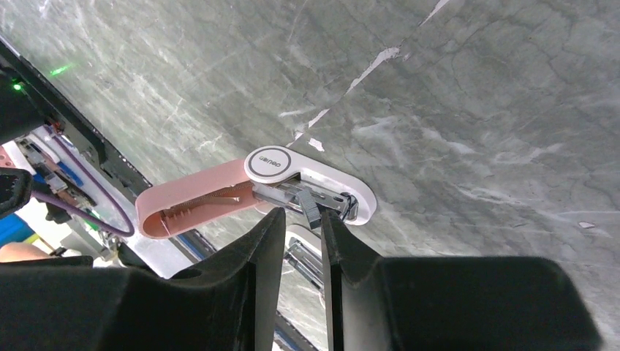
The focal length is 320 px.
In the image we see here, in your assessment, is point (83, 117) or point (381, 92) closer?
point (381, 92)

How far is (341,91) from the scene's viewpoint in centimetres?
12.5

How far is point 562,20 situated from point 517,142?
36mm

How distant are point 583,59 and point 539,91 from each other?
1.2 centimetres

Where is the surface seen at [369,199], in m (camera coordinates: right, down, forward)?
(0.025, 0.012, 0.150)

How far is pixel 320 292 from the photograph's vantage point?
0.263 meters

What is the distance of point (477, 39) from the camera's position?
87 mm

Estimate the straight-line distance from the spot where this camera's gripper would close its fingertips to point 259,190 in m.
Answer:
0.027

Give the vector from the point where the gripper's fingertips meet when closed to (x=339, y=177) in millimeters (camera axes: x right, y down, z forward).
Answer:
(17, -17, 2)

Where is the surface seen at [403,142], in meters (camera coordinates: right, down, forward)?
(0.034, -0.012, 0.123)

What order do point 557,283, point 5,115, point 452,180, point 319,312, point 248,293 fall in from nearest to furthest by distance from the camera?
point 557,283
point 248,293
point 452,180
point 319,312
point 5,115

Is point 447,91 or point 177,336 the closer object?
point 177,336

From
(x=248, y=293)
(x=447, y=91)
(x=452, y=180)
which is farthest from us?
(x=452, y=180)

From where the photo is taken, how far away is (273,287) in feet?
0.381

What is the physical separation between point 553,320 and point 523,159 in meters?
0.086

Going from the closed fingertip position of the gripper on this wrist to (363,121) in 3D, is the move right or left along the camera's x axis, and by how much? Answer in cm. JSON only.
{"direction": "right", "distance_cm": 2.5}

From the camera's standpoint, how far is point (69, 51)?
253 mm

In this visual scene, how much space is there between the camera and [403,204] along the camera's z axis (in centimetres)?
14.4

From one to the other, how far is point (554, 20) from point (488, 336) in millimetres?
82

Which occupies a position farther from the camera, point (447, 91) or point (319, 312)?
point (319, 312)

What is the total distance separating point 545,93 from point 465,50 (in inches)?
0.96

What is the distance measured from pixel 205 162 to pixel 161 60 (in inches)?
3.08

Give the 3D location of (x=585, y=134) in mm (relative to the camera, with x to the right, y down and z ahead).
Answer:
(75, -11, 87)

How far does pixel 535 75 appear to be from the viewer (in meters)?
0.085

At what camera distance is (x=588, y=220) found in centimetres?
10.1

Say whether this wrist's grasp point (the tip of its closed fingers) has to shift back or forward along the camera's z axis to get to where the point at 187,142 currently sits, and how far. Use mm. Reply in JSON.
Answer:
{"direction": "forward", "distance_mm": 82}

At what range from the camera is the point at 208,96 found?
17.9cm
